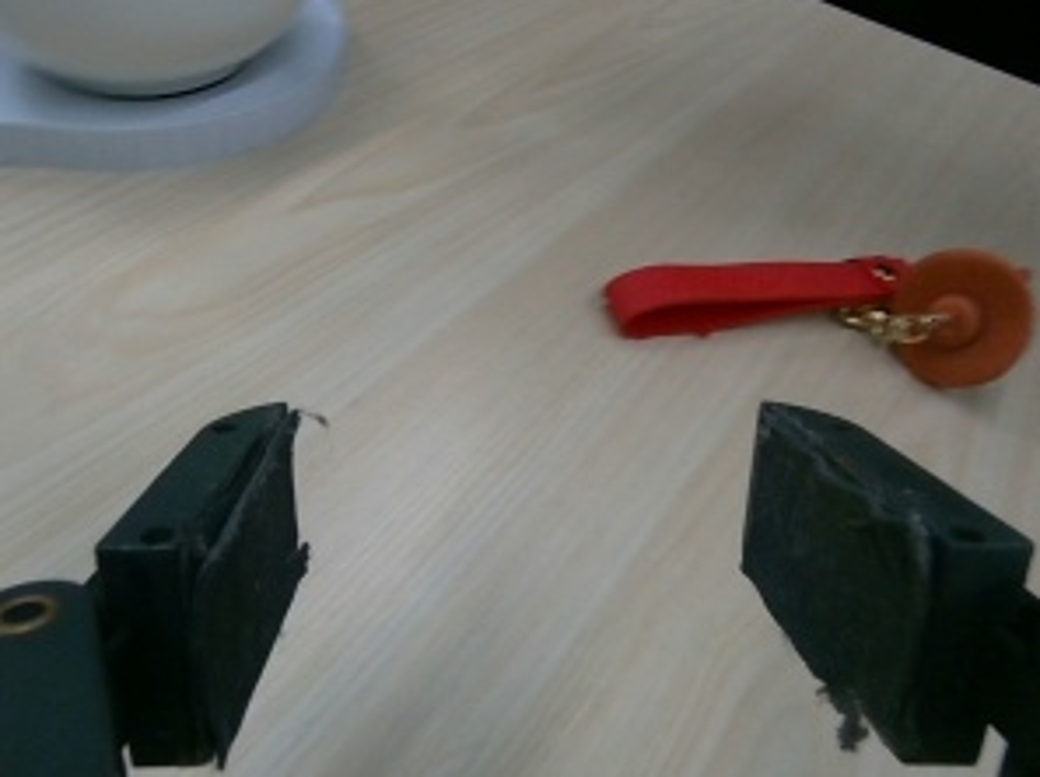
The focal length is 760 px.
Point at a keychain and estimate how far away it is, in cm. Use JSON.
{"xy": [943, 306], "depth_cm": 22.2}
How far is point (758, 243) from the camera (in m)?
0.274
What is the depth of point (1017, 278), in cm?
21.2
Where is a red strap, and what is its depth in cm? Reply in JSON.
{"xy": [667, 299], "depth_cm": 22.5}
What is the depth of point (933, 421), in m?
0.226
